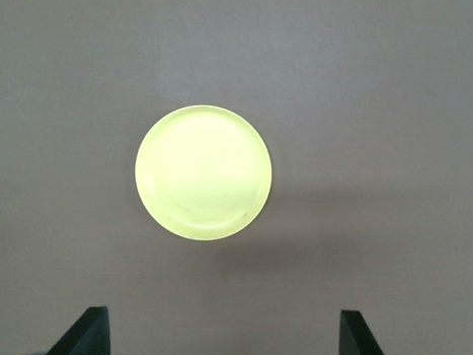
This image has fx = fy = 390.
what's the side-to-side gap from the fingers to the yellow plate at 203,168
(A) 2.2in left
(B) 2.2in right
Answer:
A
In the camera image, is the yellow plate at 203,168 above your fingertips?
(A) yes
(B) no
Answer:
A
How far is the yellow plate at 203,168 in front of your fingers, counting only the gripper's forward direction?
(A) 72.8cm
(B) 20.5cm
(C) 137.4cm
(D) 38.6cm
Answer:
D
